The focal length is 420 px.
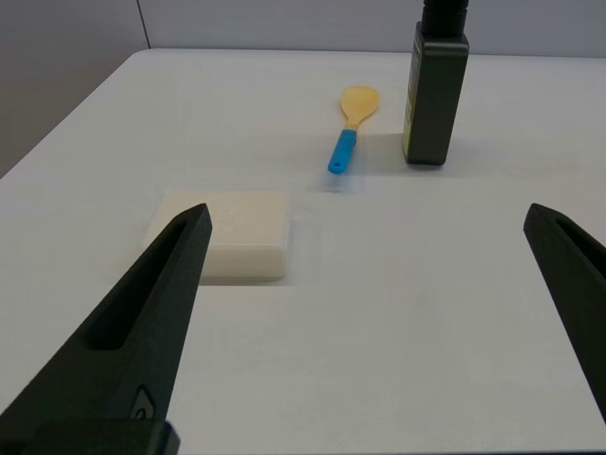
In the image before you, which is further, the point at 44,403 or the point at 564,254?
the point at 564,254

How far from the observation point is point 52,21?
23.55 inches

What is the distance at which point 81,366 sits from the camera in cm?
7.2

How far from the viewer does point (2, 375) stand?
0.220 m

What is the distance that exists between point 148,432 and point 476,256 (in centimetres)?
24.9

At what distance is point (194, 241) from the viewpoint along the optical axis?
10.8 cm

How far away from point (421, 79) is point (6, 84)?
2.129ft

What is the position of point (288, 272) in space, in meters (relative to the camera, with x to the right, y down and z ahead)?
(-0.008, 0.029, 0.264)

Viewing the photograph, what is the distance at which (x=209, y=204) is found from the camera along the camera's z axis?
276mm

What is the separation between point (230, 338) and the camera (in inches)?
9.00

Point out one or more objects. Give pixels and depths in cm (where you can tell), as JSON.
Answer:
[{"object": "whole spoon", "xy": [350, 127]}, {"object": "bottle", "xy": [434, 94], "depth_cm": 30.9}]

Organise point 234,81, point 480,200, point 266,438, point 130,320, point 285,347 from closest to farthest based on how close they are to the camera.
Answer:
1. point 130,320
2. point 266,438
3. point 285,347
4. point 480,200
5. point 234,81

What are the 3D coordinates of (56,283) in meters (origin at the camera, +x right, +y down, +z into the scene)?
(-0.149, 0.034, 0.268)

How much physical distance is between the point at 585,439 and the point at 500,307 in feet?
0.256

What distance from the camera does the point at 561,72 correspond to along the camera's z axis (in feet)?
1.707

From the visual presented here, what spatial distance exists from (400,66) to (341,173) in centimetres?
26.9

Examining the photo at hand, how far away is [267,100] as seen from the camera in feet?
1.529

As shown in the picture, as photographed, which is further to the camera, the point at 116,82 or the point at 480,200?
the point at 116,82
